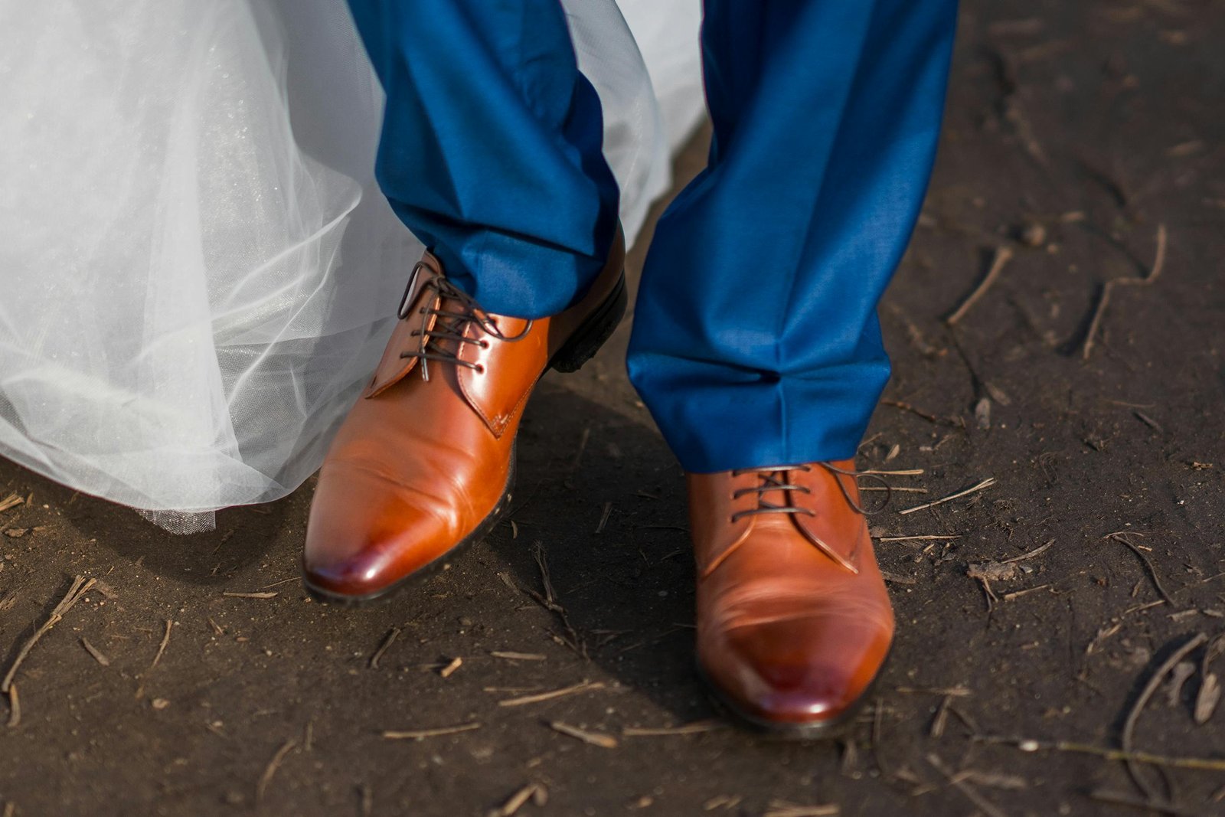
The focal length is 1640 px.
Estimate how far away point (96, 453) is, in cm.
90.1
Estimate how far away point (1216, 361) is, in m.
1.060
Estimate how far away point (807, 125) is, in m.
0.784
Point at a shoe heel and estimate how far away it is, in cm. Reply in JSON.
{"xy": [593, 331], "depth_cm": 95.5}
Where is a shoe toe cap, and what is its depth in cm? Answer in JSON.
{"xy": [795, 668], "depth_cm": 77.5}
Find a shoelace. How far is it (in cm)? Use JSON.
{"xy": [790, 489], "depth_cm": 82.9}
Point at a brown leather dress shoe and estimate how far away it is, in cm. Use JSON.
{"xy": [440, 431], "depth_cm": 86.2}
